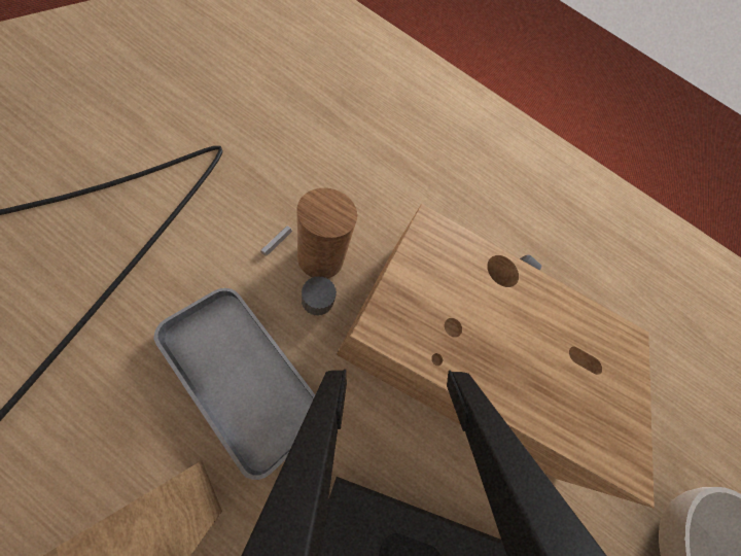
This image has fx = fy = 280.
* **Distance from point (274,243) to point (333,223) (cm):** 7.2
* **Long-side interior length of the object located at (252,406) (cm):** 10.9
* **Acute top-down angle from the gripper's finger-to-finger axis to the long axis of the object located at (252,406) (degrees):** 47
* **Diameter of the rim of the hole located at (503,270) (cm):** 2.4
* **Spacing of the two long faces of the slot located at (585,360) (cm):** 1.1
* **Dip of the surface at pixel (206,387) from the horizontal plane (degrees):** 0
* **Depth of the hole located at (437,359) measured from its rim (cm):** 0.4
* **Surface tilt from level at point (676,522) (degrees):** 72
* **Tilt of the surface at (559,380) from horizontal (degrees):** 0
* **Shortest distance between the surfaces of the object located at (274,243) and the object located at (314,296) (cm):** 4.0
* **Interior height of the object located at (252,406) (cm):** 1.0
